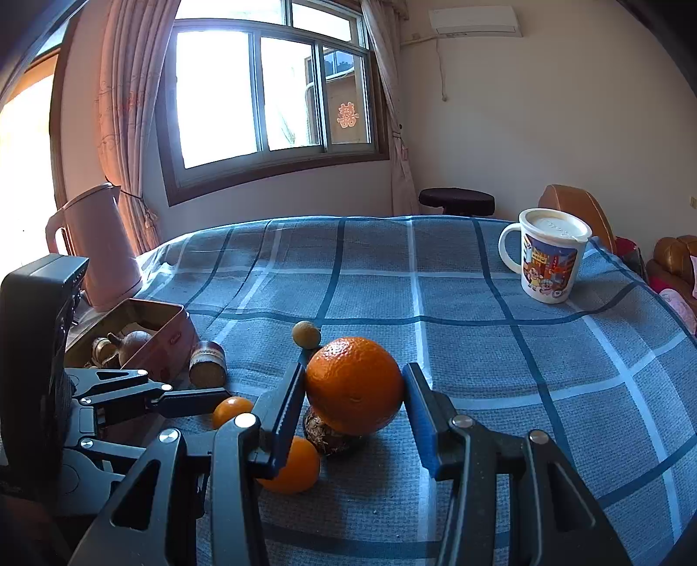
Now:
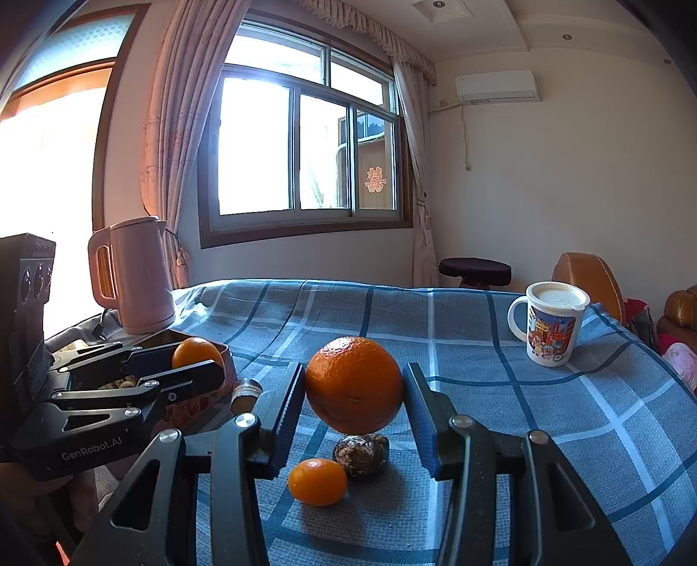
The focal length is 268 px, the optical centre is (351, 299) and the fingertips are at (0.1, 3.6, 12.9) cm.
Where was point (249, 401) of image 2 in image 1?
[208, 370]
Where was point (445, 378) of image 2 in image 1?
[432, 318]
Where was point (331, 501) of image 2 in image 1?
[304, 488]
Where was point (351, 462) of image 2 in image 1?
[324, 437]
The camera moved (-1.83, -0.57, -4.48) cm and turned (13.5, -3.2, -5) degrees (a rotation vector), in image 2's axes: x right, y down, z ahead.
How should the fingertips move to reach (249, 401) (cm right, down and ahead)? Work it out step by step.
In image 1: (208, 370)
Lens distortion: too large to triangulate
Depth by eye ≈ 22.8 cm
Right of the camera ≈ -9.7 cm
Down from the camera ≈ 9.6 cm
From the fingertips = (right, down, depth) - fingertips = (-9.7, 9.6, 22.8) - (0.1, 3.6, 12.9) = (-9.8, 6.0, 9.9) cm
If I closed now, would that point be between the fingertips? no
